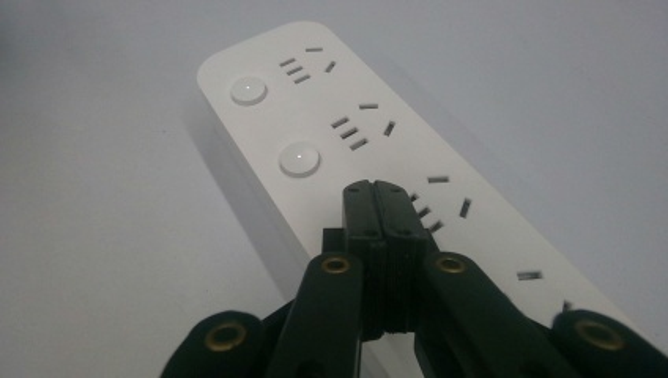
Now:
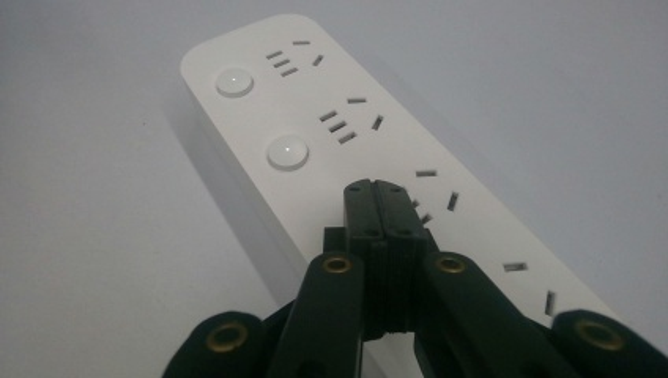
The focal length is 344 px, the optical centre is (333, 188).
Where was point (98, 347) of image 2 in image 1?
[120, 347]
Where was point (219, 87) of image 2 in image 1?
[234, 95]
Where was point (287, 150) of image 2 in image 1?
[299, 157]
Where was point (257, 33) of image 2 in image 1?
[271, 41]
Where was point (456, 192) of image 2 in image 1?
[468, 199]
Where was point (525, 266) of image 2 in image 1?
[540, 275]
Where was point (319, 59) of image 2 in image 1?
[331, 65]
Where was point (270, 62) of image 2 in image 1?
[283, 69]
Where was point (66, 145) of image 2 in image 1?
[92, 153]
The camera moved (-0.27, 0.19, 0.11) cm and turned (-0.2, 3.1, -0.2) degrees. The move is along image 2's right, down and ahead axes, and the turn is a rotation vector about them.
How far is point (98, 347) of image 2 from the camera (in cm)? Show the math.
Match in image 1: (120, 347)
Lens distortion: small
With the camera's turn undone = (120, 347) rotated by (0.2, -3.1, 0.2) degrees = (93, 350)
Parallax in x = 93 - 98 = -5 px, too small to triangulate
Depth ≈ 11.9 cm
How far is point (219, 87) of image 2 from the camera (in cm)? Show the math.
Match in image 1: (234, 95)
Lens distortion: small
With the camera's turn undone = (234, 95) rotated by (0.2, -3.1, 0.2) degrees = (214, 92)
Parallax in x = 214 - 219 = -5 px, too small to triangulate
Depth ≈ 13.7 cm
